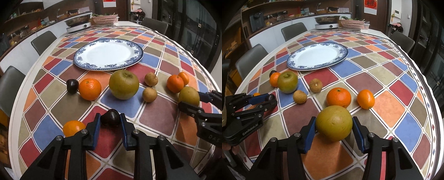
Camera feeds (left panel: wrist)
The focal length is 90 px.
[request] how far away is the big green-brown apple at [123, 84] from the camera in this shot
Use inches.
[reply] Maybe 5 inches.
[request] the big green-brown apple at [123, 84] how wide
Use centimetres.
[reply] Just about 5 centimetres.
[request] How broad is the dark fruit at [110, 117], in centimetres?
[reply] roughly 3 centimetres
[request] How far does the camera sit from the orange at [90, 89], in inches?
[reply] 5 inches or so.
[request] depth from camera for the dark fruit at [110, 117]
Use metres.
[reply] Close to 0.11 metres.
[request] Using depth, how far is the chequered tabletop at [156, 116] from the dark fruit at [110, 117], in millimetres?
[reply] Roughly 81 millimetres in a straight line.
